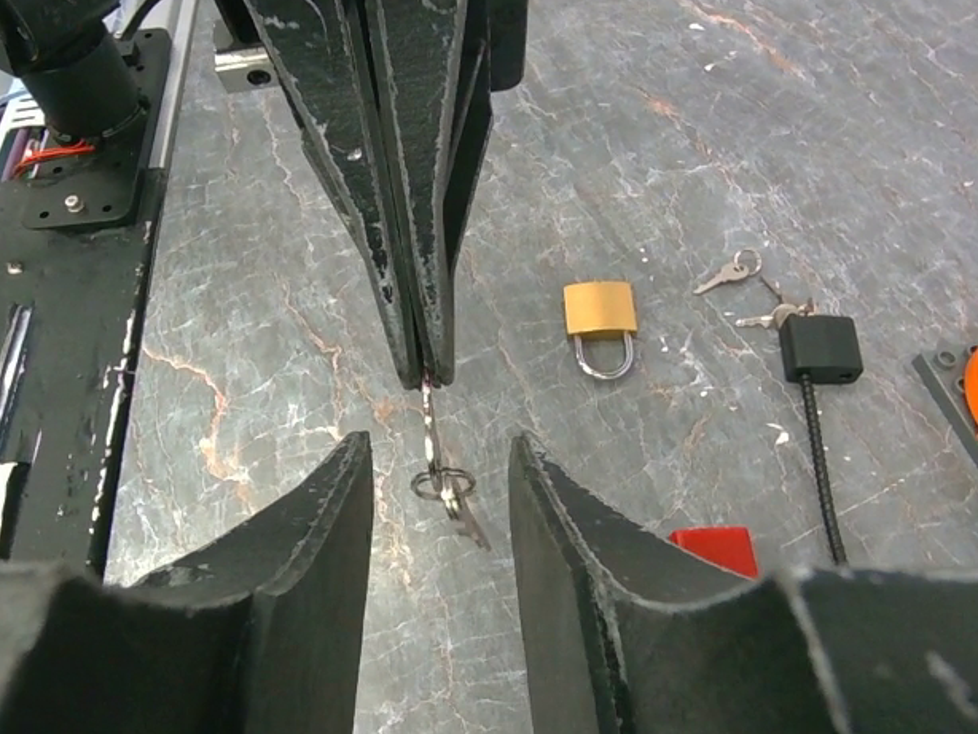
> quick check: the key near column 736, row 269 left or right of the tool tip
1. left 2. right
2
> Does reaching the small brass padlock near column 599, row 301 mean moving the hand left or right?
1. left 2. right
2
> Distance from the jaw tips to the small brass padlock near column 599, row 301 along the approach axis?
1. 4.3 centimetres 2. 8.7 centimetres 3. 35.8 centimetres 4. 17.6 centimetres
4
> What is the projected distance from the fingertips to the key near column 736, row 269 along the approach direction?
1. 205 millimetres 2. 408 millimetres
1
